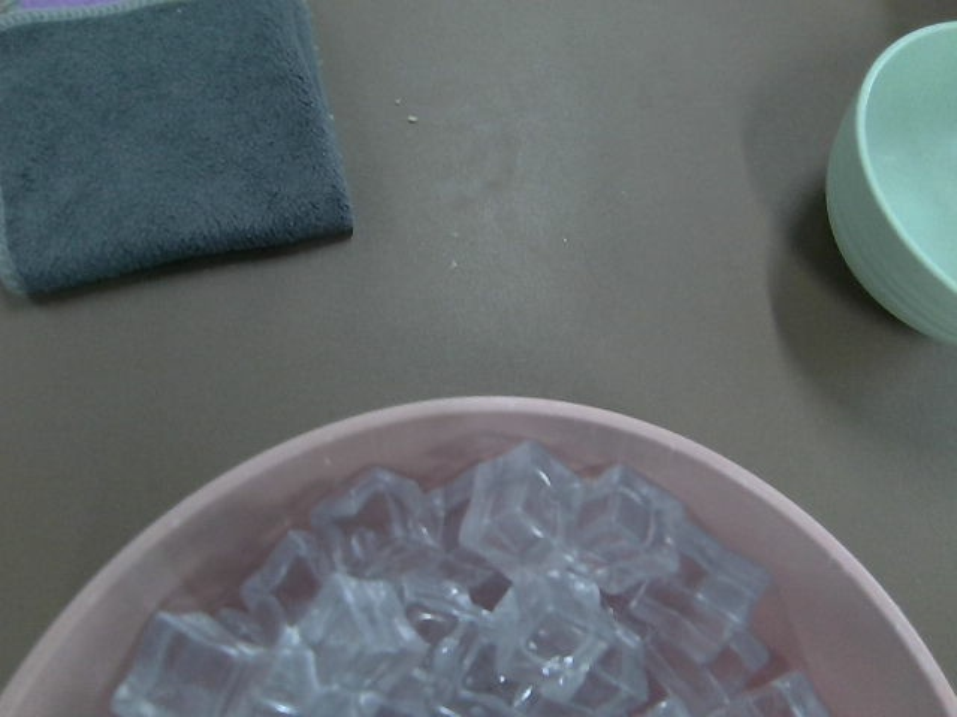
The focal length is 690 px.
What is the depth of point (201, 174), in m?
0.258
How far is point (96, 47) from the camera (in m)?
0.270
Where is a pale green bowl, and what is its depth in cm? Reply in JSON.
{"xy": [891, 171], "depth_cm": 29.3}
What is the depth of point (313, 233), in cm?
25.9
